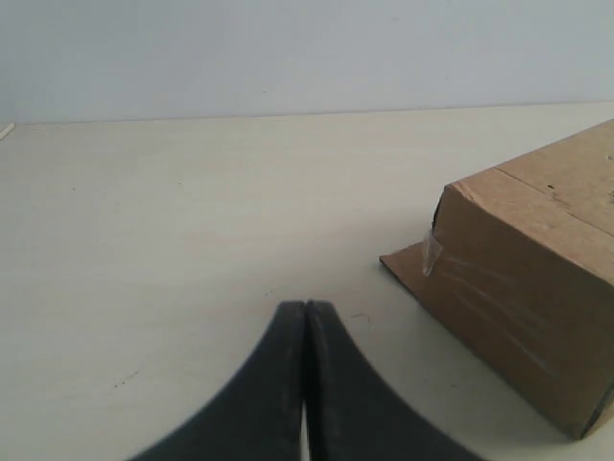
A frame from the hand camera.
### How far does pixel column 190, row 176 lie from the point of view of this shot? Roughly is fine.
54cm

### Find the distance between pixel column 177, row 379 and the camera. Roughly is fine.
32cm

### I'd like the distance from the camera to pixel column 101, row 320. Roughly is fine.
36cm

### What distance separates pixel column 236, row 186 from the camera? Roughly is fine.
52cm

